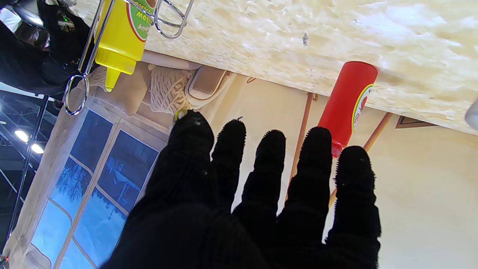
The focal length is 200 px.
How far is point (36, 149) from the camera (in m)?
2.092
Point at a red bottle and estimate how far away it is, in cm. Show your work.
Pixel: (347, 101)
Edge pixels: (328, 100), (359, 114)
Span in the image = √((359 − 328)² + (114 − 100)²) = 34 px
Physical span ≈ 4.5 cm
Distance from the camera = focal length × physical span / span in the image = 200 × 4.5 / 34 = 26.5 cm
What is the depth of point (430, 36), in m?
0.181
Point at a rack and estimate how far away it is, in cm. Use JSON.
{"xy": [80, 80], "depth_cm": 20.5}
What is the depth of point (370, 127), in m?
0.449
